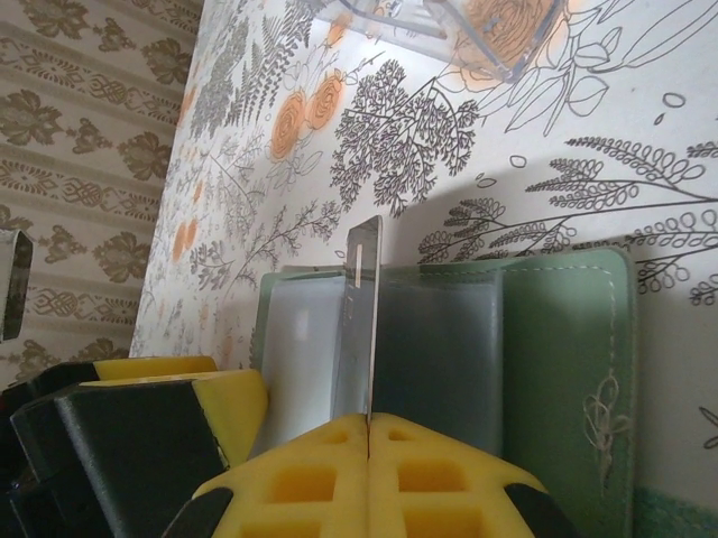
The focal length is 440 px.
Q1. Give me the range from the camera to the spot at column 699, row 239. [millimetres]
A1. Depth: 76 mm.

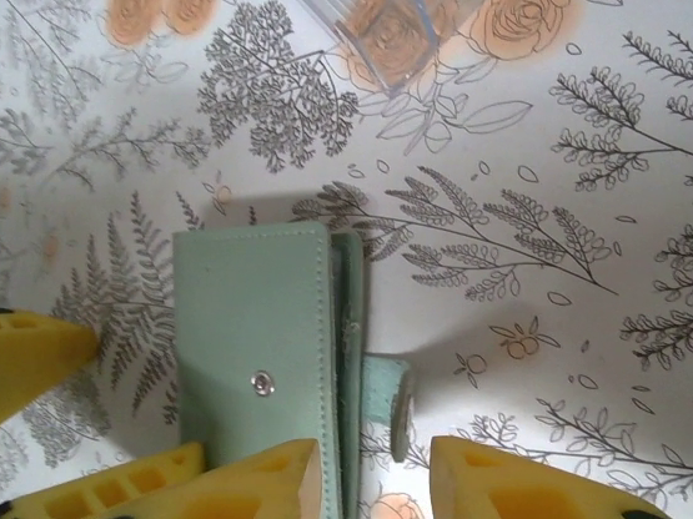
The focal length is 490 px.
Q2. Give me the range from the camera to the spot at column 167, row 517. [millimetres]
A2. Depth: 64 mm.

